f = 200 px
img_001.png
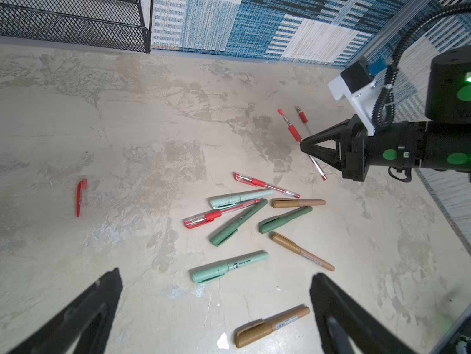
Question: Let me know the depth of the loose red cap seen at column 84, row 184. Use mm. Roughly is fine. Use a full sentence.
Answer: The depth of the loose red cap seen at column 84, row 184 is 273 mm.

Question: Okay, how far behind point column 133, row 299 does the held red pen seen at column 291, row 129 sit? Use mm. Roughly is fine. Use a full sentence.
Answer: Behind point column 133, row 299, at a greater camera distance, sits the held red pen seen at column 291, row 129, by 234 mm.

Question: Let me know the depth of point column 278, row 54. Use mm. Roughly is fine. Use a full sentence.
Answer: Relative to the camera, point column 278, row 54 sits at a depth of 640 mm.

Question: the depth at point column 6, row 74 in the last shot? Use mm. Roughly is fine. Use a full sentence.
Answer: Point column 6, row 74 in the last shot lies at roughly 285 mm from the camera.

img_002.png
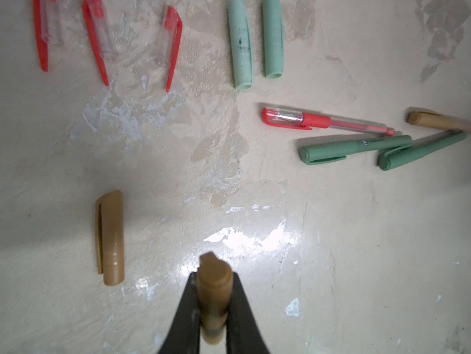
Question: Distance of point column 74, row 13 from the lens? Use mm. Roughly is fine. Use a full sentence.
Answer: From where the picture was taken, point column 74, row 13 is about 112 mm away.

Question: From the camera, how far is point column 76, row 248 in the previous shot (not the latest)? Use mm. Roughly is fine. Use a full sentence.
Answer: The photo places point column 76, row 248 in the previous shot (not the latest) at a depth of 247 mm.

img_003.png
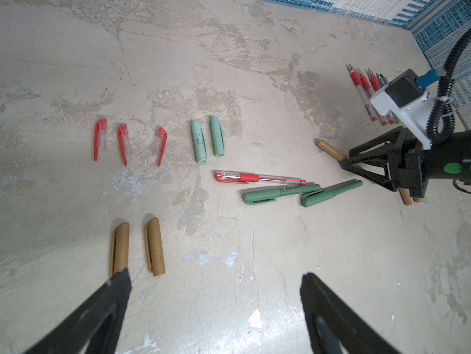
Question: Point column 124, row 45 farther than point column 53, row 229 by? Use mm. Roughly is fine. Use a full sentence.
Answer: Relative to the camera, point column 124, row 45 is deeper than point column 53, row 229 by 89 mm.

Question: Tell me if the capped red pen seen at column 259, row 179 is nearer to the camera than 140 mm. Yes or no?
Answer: no

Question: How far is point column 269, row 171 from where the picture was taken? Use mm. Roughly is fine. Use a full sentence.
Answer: Looking through the camera, point column 269, row 171 is about 315 mm away.

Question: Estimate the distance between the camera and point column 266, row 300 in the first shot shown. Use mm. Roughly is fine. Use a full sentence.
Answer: The camera is separated from point column 266, row 300 in the first shot shown by 332 mm.

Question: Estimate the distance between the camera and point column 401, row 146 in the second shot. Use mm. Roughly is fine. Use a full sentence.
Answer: Point column 401, row 146 in the second shot lies at roughly 229 mm from the camera.

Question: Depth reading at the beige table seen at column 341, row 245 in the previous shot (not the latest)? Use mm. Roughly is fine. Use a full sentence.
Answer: The beige table seen at column 341, row 245 in the previous shot (not the latest) sits 217 mm from the camera.

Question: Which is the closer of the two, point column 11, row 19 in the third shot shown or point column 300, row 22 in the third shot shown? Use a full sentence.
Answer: In the depth comparison of point column 11, row 19 in the third shot shown and point column 300, row 22 in the third shot shown, the closer one is point column 11, row 19 in the third shot shown.

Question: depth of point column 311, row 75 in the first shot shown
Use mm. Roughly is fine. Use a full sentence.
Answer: The camera is separated from point column 311, row 75 in the first shot shown by 670 mm.

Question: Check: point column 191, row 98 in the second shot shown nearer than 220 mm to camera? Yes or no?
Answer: yes

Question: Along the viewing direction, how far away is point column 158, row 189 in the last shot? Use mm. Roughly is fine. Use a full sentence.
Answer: Point column 158, row 189 in the last shot sits 242 mm from the camera.

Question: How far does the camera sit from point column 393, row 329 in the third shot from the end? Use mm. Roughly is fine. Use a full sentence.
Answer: From where the picture was taken, point column 393, row 329 in the third shot from the end is about 416 mm away.

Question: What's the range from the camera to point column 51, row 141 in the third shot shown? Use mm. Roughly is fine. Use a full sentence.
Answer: Looking through the camera, point column 51, row 141 in the third shot shown is about 207 mm away.

